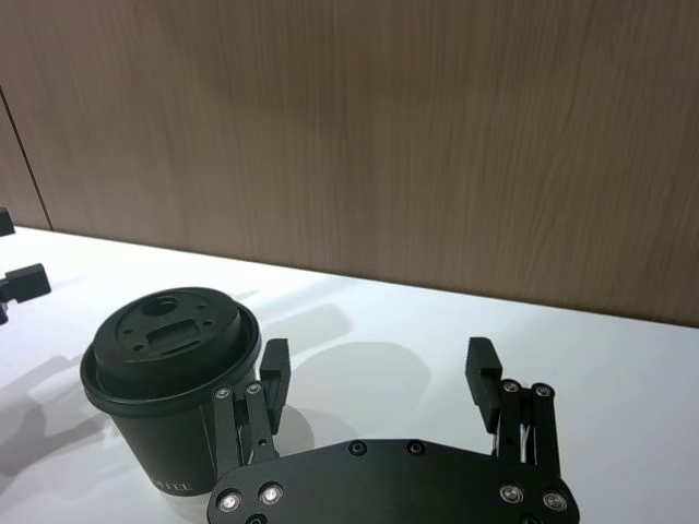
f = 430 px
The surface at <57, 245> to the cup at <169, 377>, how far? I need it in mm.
498
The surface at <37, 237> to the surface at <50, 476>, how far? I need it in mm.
451
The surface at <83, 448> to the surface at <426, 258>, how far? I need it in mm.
327
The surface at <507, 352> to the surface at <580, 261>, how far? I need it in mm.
116
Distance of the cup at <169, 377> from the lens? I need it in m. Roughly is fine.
0.20
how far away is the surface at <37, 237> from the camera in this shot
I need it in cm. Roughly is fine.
60
